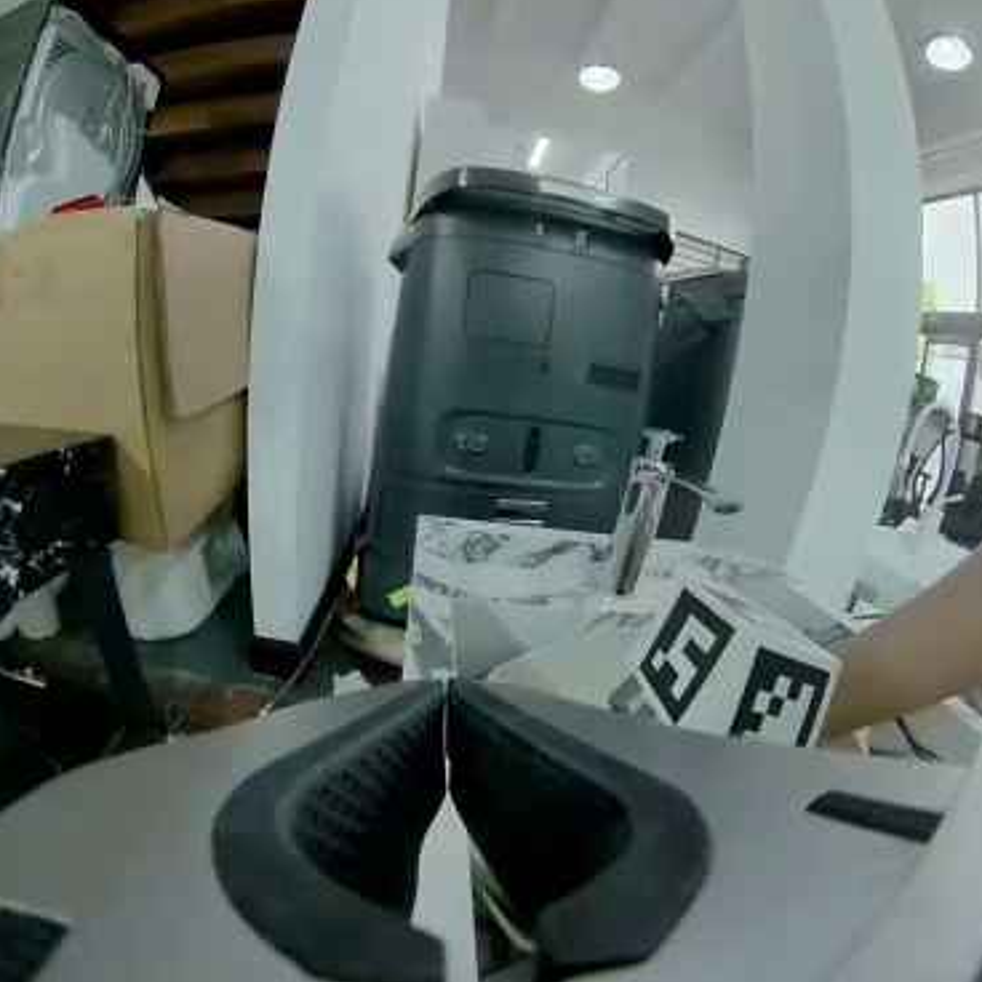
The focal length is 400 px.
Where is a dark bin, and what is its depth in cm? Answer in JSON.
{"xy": [527, 385], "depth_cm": 74.6}
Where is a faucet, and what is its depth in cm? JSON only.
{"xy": [647, 511], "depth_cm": 39.3}
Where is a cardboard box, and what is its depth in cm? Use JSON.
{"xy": [84, 356], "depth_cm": 41.2}
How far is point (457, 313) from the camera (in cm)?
71.1
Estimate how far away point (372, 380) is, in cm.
126.6
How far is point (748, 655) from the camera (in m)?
0.143
